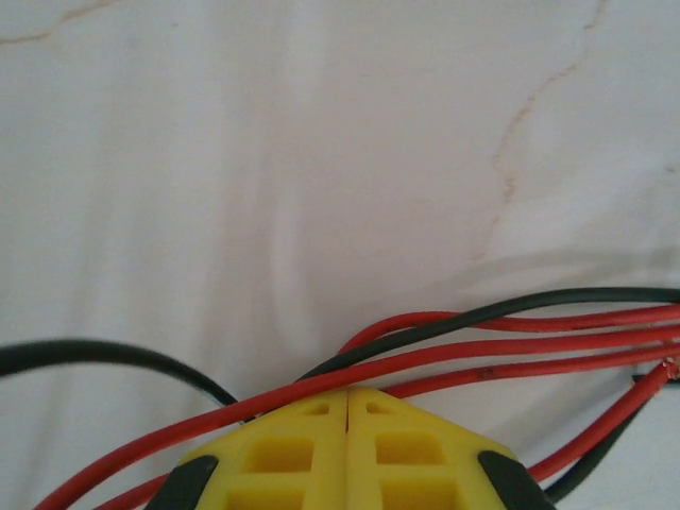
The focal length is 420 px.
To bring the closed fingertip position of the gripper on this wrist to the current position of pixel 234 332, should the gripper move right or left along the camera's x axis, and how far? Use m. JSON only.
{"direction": "left", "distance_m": 0.027}

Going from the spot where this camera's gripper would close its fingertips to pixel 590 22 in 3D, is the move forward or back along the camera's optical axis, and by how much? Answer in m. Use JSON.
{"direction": "forward", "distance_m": 0.018}

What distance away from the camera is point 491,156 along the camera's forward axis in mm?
106

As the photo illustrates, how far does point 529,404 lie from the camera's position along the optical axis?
9.8 cm

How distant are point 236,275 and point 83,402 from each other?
45mm

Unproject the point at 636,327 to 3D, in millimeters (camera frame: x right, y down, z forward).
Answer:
(72, 18, 101)

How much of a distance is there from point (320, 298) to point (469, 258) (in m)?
0.037

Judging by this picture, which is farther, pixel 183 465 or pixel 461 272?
pixel 461 272

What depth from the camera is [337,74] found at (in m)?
0.107

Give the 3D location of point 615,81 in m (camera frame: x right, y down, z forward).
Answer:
(0.073, -0.046, 0.110)

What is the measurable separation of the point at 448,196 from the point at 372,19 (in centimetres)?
5.1

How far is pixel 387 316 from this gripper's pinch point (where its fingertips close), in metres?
0.023

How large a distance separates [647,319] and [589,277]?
15mm

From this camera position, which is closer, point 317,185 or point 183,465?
point 183,465

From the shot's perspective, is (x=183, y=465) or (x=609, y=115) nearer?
(x=183, y=465)

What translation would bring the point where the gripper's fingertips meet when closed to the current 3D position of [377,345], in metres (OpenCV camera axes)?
(0.007, -0.014, 0.001)

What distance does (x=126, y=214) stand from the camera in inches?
3.98

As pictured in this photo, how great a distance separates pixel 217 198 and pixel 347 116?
3.9cm

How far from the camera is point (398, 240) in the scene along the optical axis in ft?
0.335

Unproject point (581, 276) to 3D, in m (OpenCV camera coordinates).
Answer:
(0.059, 0.006, 0.102)

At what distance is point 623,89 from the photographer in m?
0.109

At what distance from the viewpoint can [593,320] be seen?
0.323 feet

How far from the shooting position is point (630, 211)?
0.344ft

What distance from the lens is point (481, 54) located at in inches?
4.30
